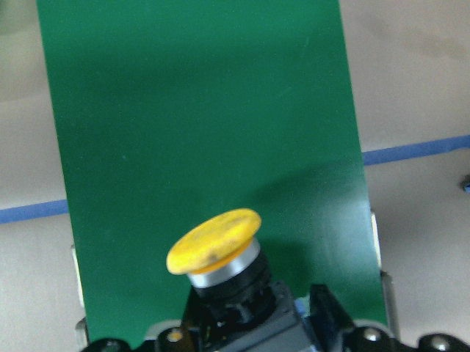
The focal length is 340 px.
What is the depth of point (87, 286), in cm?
16.8
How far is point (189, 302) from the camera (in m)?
0.137
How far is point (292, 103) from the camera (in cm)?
16.9
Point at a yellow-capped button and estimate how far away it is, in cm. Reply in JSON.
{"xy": [219, 240], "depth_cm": 13.3}
